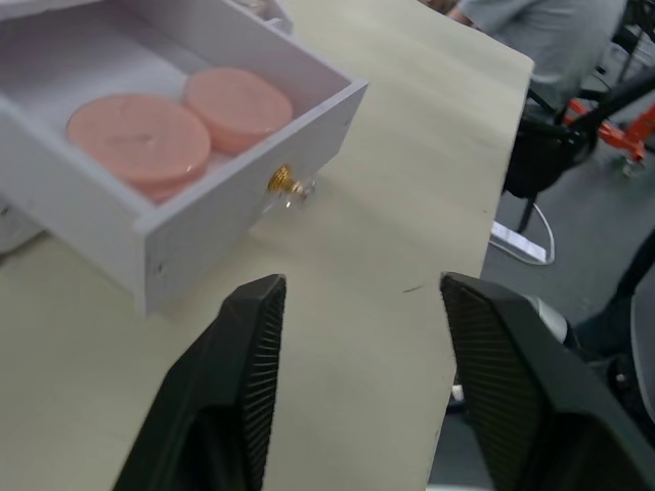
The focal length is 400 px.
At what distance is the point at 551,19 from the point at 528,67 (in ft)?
1.441

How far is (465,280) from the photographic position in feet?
0.297

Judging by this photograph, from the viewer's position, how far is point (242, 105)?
200 millimetres

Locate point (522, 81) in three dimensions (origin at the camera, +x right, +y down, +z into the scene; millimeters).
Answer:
(298, -248, 601)

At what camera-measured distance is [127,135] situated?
16.3 centimetres

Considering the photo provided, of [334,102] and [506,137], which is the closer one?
[334,102]

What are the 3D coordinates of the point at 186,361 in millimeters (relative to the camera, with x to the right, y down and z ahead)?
(-23, 19, 66)

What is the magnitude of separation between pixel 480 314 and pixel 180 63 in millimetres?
225

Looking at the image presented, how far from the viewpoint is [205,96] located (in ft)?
0.644

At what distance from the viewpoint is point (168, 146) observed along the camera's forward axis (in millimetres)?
167

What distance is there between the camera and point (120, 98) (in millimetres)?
174

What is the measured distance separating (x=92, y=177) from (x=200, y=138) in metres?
0.063

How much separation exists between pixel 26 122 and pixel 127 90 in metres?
0.091

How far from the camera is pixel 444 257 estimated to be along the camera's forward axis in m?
0.298

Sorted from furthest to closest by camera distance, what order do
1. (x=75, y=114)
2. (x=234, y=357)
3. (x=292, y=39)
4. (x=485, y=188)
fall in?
(x=485, y=188), (x=292, y=39), (x=75, y=114), (x=234, y=357)

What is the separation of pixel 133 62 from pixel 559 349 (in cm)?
23.7

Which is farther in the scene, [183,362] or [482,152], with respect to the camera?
[482,152]

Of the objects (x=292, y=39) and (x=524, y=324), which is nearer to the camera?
(x=524, y=324)

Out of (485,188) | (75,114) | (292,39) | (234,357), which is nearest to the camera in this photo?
(234,357)

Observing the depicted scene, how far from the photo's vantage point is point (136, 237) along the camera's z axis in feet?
0.377

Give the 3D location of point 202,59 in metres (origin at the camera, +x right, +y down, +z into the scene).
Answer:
(-0.074, -0.111, 0.239)

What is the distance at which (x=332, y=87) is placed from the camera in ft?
0.704

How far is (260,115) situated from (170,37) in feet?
0.305
